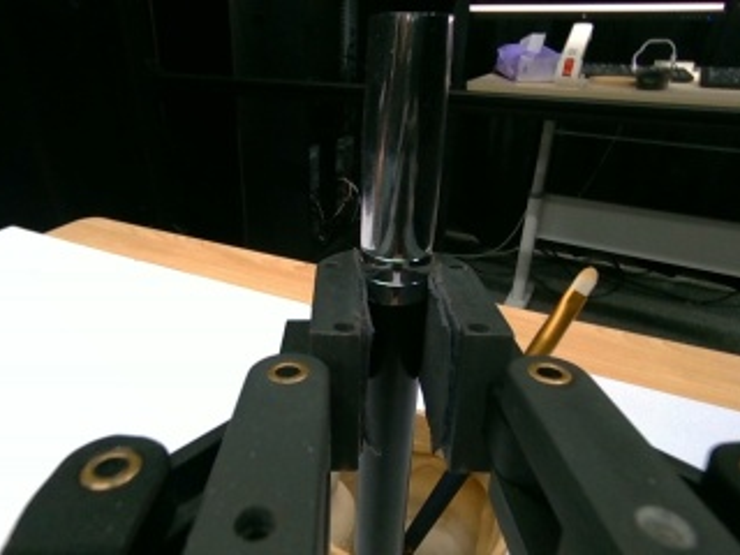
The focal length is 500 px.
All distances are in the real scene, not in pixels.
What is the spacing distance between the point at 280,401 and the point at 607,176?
1.677 meters

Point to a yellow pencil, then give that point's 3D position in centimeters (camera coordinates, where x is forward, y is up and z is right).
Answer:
(560,315), at (16.6, -1.2, 6.2)

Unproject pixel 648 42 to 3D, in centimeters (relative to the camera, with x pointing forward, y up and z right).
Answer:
(127.7, 58.5, 69.3)

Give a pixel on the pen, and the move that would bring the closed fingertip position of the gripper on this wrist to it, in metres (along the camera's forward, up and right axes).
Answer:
[401, 151], offset (-0.028, 0.027, 0.002)

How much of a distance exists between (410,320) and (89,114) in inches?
59.69

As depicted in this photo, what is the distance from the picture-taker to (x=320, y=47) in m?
1.775

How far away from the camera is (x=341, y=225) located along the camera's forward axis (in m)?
1.941

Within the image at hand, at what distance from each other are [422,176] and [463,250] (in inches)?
79.25

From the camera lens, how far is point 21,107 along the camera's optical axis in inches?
46.36

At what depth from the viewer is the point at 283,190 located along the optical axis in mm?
1550

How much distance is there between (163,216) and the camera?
1524 millimetres

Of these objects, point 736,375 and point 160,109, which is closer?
point 736,375

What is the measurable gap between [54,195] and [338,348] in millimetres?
1515

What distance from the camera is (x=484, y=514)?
179 millimetres

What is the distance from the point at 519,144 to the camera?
1.760m

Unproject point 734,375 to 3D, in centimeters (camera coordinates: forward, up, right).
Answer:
(36.7, -7.0, 25.8)

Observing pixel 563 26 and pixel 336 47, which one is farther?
pixel 336 47

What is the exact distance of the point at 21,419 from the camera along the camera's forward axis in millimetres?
293

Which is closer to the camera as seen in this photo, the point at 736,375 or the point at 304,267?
the point at 736,375
